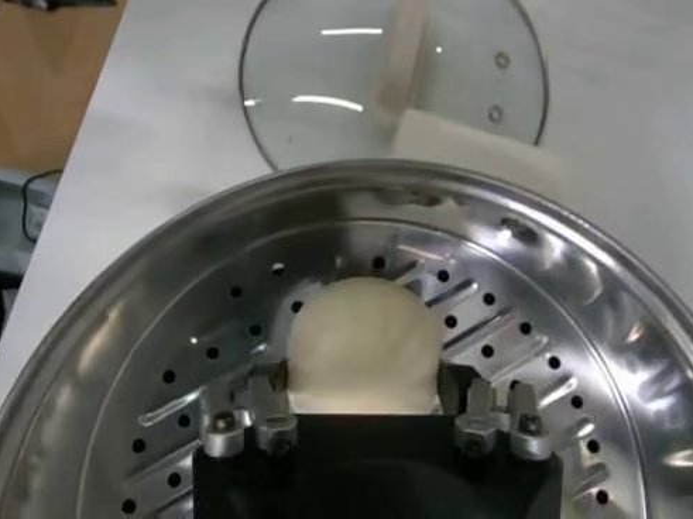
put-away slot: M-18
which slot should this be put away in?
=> it should go in slot M-18.
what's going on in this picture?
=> a black gripper is at a round, pale bun-like item in a shiny metal steamer tray with holes, with a clear glass lid on the white table behind it.
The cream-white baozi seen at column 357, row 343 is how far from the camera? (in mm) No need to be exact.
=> about 219 millimetres
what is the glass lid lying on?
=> the glass lid is on the white table.
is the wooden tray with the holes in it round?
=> the tray with the holes is round, but it's shiny metal, not wood.
